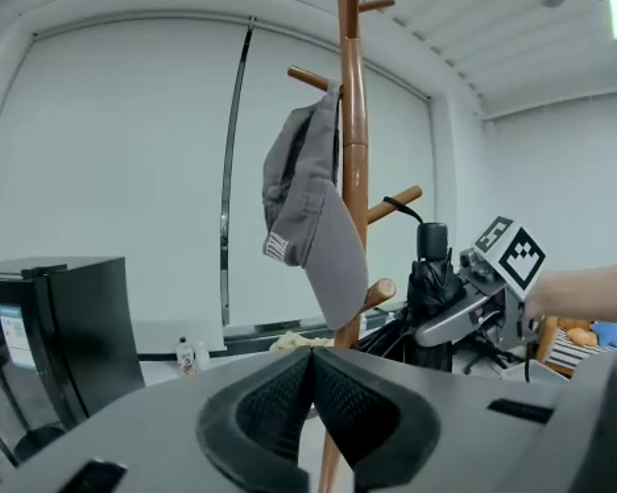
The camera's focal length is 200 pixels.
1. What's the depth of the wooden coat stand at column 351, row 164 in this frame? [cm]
21.9 cm from the camera.
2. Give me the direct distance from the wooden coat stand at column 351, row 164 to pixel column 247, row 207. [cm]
Estimated: 85.6 cm.
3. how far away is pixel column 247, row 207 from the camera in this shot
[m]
Somewhere near 0.988 m.
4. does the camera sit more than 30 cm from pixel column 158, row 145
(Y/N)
Y
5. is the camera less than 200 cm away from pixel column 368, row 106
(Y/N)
Y
